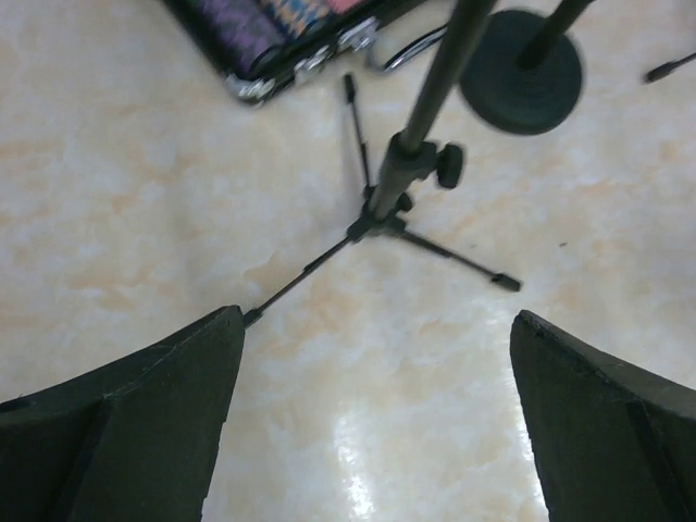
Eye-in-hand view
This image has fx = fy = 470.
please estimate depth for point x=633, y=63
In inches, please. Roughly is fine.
16
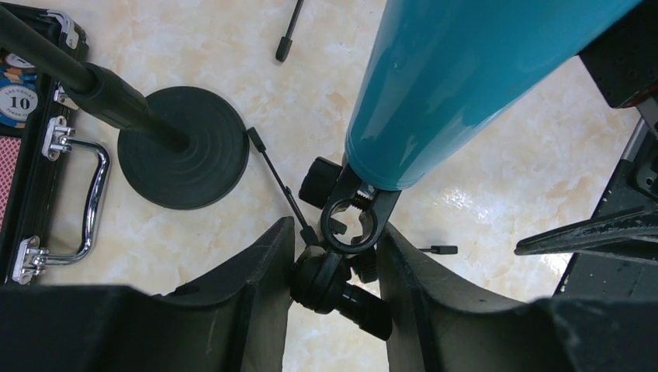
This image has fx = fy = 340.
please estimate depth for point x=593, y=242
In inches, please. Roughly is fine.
5
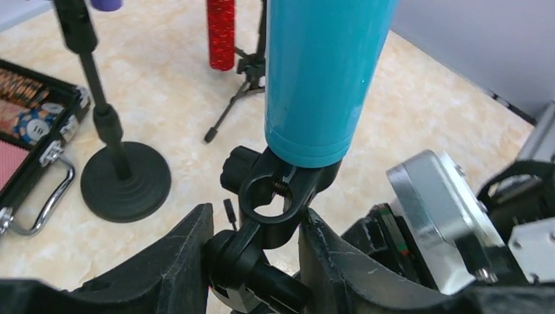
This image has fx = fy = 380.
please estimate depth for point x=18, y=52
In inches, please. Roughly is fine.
21
